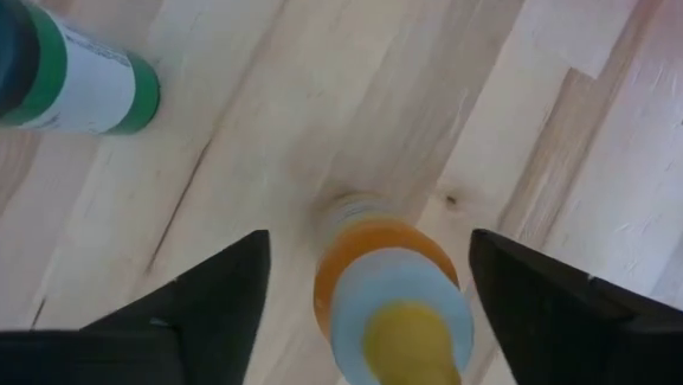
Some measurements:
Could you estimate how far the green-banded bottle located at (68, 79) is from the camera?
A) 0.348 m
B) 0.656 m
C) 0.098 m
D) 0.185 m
C) 0.098 m
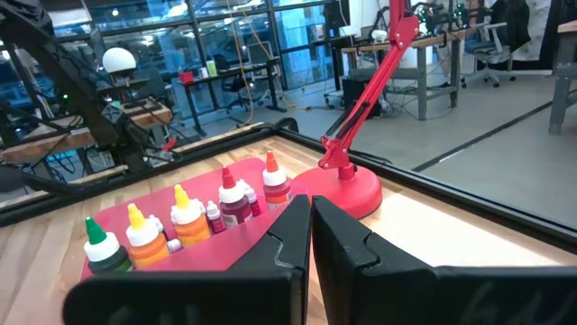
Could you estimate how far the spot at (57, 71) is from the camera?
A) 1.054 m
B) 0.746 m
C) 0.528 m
C) 0.528 m
